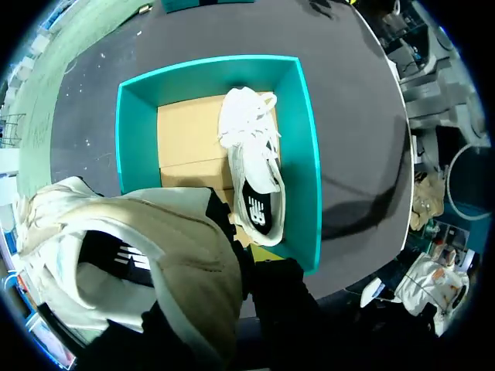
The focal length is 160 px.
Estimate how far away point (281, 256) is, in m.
0.312
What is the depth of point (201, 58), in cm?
30.6
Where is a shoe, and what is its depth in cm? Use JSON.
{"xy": [255, 171], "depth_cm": 23.2}
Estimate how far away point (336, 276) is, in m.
0.410
